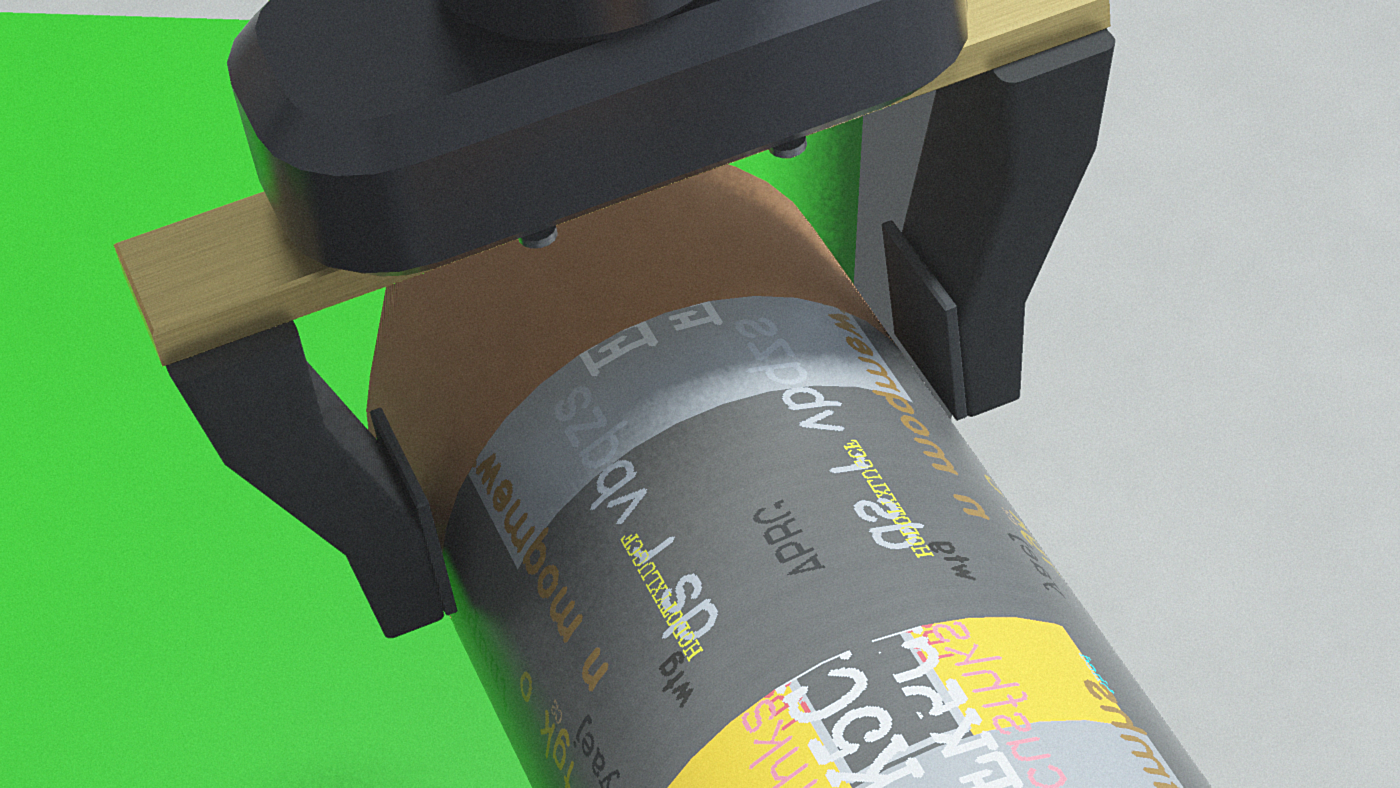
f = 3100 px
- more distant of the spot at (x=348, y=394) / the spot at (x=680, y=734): spot at (x=348, y=394)
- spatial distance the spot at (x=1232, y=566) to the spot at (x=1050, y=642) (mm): 1501
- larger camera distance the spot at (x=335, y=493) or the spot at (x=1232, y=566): spot at (x=1232, y=566)
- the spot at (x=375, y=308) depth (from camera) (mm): 859
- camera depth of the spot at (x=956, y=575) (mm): 386
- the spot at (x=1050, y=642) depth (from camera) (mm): 381
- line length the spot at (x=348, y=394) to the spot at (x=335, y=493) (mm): 440
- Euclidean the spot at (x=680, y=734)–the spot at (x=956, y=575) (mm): 40
